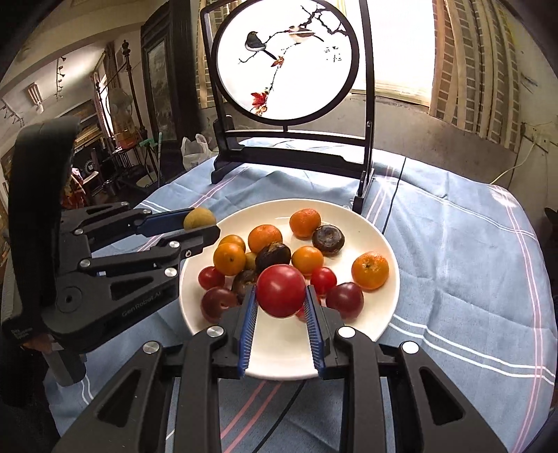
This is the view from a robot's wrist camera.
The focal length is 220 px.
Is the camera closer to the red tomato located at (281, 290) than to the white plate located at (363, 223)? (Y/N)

Y

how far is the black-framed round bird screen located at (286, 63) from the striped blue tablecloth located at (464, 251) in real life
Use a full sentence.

The distance separating the striped blue tablecloth located at (464, 251) and the black-framed round bird screen located at (286, 63) is roughly 44.6 cm.

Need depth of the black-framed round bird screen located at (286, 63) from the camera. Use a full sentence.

Seen from the camera, the black-framed round bird screen located at (286, 63) lies at a depth of 29.8 cm.

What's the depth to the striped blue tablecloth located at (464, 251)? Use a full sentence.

In camera coordinates, the striped blue tablecloth located at (464, 251) has a depth of 24.8 cm.

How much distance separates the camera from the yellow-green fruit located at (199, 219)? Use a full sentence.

From where the picture was taken, the yellow-green fruit located at (199, 219) is about 16.5 cm away.

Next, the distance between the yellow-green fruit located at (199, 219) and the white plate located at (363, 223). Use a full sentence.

In the real scene, the yellow-green fruit located at (199, 219) and the white plate located at (363, 223) are separated by 21.1 cm, point to point.

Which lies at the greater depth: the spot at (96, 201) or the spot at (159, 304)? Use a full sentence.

Looking at the spot at (96, 201) and the spot at (159, 304), the one further back is the spot at (96, 201).

